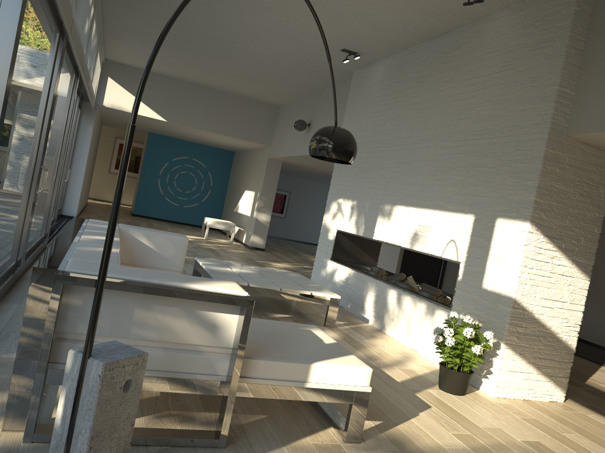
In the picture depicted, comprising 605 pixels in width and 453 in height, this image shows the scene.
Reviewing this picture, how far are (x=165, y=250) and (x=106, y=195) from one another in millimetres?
13783

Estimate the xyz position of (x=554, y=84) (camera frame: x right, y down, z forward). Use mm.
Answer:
(1801, -971, 3743)

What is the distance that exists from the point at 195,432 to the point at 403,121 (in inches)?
167

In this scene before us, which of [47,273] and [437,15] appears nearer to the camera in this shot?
[47,273]

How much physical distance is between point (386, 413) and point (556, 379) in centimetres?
173

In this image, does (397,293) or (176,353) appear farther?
(397,293)

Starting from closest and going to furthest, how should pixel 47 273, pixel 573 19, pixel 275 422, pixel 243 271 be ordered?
pixel 47 273, pixel 275 422, pixel 573 19, pixel 243 271

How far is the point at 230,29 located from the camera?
6.46m

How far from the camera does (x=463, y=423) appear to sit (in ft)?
10.1

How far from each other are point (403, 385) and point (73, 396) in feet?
8.23

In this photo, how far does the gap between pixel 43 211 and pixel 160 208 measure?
815 cm

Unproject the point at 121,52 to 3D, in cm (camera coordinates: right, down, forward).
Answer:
(-308, -285, 890)

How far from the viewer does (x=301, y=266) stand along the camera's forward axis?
31.7 ft

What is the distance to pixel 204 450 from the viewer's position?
2.15 metres

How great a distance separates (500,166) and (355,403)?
2448 mm

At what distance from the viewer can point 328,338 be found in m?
2.95

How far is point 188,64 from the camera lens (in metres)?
8.81

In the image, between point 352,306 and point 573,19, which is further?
point 352,306

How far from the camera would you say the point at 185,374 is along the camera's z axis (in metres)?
2.21

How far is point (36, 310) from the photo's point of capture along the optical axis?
1.99 m

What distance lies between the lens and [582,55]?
3763 mm

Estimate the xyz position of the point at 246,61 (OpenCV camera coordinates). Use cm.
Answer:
(-84, -237, 785)

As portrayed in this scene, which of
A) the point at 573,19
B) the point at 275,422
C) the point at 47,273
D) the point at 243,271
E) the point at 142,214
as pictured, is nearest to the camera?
the point at 47,273
